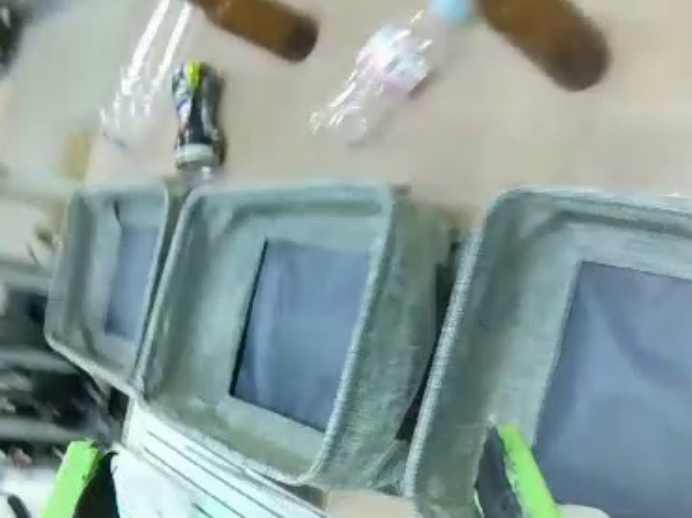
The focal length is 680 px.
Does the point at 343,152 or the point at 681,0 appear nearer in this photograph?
the point at 681,0

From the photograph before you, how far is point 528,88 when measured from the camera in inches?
19.97

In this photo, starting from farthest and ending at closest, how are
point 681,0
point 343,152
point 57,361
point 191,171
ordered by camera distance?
point 57,361
point 191,171
point 343,152
point 681,0

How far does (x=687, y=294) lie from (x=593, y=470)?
0.13 m

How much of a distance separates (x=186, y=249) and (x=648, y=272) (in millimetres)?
438

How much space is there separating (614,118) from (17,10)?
4.95 m

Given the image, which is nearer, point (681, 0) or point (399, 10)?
point (681, 0)

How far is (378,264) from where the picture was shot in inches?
17.66

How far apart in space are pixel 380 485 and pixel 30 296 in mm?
2020

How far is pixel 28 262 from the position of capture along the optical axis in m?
2.19

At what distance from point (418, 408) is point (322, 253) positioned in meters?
0.20

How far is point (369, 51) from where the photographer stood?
1.862ft

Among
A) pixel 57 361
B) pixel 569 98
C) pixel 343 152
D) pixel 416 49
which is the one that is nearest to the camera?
pixel 569 98

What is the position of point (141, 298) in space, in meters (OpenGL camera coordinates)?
(-0.266, -0.051, -0.853)

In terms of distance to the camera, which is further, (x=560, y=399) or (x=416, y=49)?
(x=416, y=49)

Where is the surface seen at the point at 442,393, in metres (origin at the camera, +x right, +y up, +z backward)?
(0.062, -0.084, -0.420)

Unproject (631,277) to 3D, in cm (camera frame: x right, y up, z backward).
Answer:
(18.7, -1.2, -41.9)

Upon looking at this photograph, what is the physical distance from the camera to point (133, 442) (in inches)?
41.70

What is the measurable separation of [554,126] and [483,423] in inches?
8.80

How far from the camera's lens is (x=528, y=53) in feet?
1.42

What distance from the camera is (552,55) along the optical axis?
43.0 centimetres

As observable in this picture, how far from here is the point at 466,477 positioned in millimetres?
455

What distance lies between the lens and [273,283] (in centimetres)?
66.5
